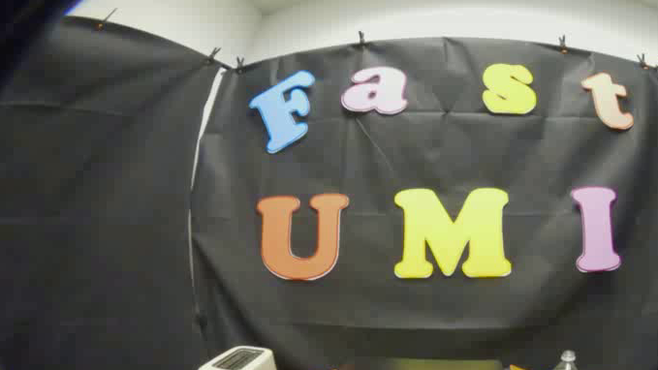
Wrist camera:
The surface at [192, 118]: more than 56 centimetres from the lens or not? Yes
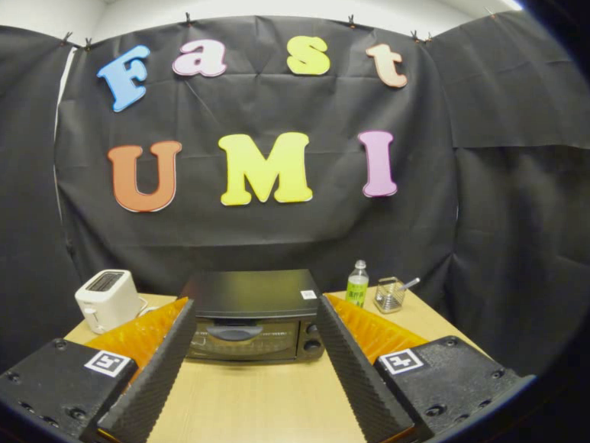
The green bottle at [357, 284]: more than 30 centimetres from the lens or not? Yes
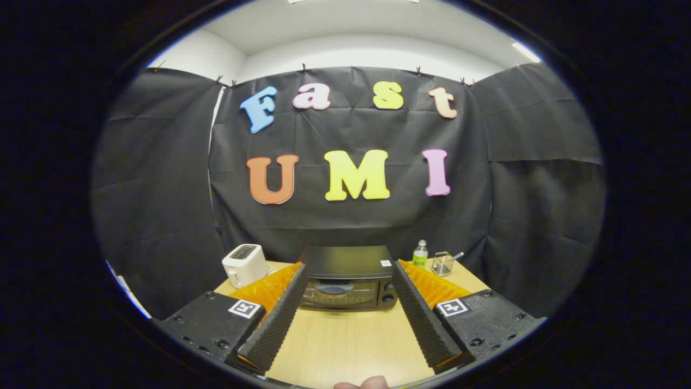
The surface at [270, 83]: more than 50 centimetres from the lens or not? Yes
